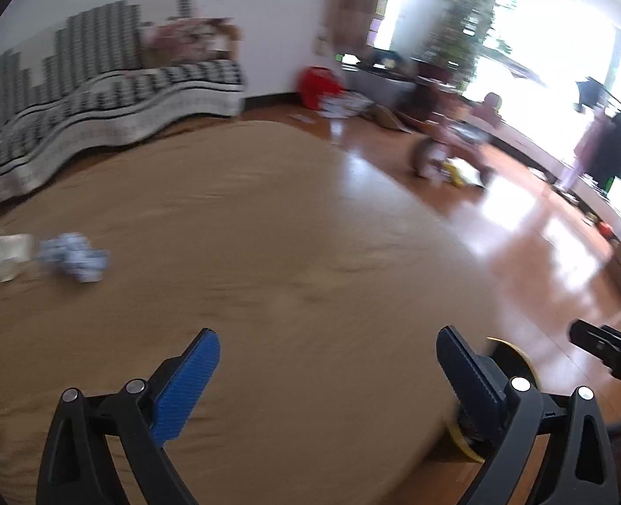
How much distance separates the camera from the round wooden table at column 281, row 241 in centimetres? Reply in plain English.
The picture puts the round wooden table at column 281, row 241 at a depth of 25.4 centimeters.
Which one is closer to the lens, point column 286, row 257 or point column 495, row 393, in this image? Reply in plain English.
Of the two, point column 286, row 257 and point column 495, row 393, the one nearest the camera is point column 495, row 393.
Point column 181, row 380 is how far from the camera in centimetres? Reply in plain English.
Point column 181, row 380 lies at roughly 7.7 centimeters from the camera.
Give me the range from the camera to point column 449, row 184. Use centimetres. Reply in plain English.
The camera is separated from point column 449, row 184 by 137.0 centimeters.
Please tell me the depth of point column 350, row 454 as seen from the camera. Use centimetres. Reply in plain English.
Relative to the camera, point column 350, row 454 sits at a depth of 13.2 centimeters.
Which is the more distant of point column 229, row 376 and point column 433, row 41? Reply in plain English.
In terms of distance to the camera, between point column 229, row 376 and point column 433, row 41 the larger belongs to point column 433, row 41.
